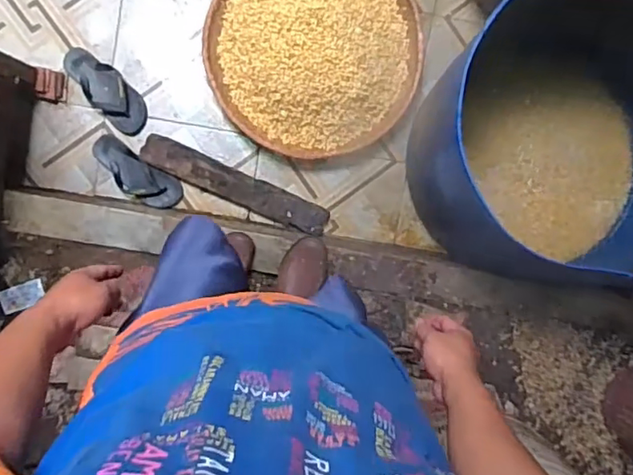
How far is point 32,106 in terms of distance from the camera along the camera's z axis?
1386 millimetres

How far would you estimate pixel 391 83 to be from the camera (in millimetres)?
1425

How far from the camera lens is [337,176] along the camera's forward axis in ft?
4.872

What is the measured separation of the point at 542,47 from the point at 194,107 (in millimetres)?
881

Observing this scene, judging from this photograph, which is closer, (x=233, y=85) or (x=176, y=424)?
(x=176, y=424)

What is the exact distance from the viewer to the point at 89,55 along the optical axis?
1.394m

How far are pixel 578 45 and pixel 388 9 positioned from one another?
467 mm

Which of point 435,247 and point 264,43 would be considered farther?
point 435,247

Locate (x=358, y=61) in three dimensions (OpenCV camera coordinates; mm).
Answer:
(101, -423, 1343)

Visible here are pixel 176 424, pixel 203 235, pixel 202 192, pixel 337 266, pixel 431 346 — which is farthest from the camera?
pixel 202 192

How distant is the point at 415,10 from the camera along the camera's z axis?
1.416m

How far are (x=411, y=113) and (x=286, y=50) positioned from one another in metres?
0.366

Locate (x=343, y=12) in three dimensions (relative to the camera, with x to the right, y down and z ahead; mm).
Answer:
(64, -535, 1329)

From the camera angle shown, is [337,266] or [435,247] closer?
[337,266]

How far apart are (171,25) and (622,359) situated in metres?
1.425

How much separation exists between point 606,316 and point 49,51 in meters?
1.532

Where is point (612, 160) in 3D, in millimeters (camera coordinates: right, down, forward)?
(736, -192, 1388)

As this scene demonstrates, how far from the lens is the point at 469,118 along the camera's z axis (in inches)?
57.61

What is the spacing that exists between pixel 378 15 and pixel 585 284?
831 millimetres

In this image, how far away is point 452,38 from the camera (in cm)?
149.0

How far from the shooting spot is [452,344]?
67.3 cm

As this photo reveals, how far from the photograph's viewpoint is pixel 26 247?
1.313 metres

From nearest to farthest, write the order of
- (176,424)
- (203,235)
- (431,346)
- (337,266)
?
(176,424)
(431,346)
(203,235)
(337,266)
